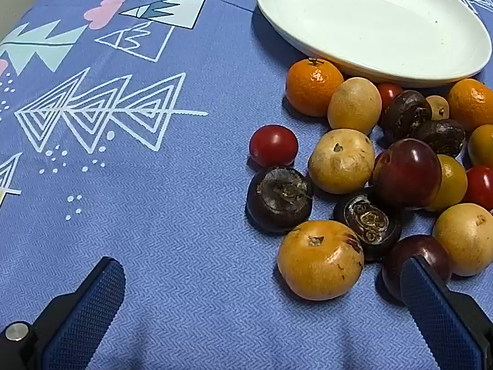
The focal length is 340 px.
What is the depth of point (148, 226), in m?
0.206
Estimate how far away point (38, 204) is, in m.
0.212
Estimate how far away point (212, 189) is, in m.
0.223
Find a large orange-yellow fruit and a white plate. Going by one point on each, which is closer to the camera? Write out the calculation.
Large orange-yellow fruit: at (319, 256), depth ≈ 16.1 cm
White plate: at (378, 19), depth ≈ 34.5 cm
Comparison: 16.1 < 34.5
Answer: large orange-yellow fruit
